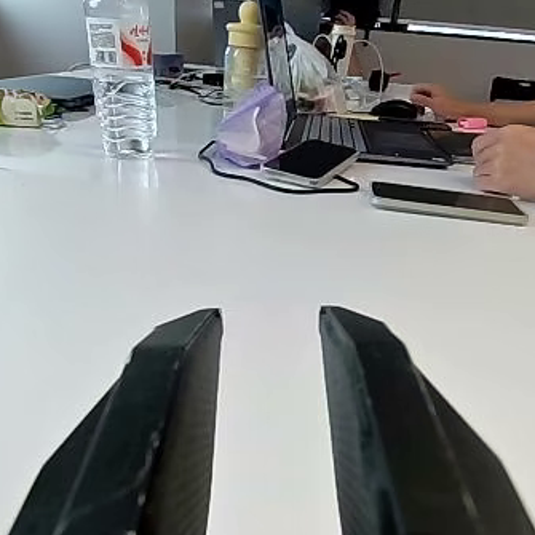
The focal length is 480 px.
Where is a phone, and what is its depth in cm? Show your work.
Location: (447, 203)
Edges: (373, 194), (523, 212)
Size in the image = sqrt((523 - 373)^2 + (212 - 194)^2) = 151 px
Physical size ≈ 16.5 cm
Depth = focal length * physical size / size in the image = 480 * 16.5 / 151 = 52.5 cm
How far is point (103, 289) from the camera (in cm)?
32.4
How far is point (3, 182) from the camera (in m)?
0.494
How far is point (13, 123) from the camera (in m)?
0.702
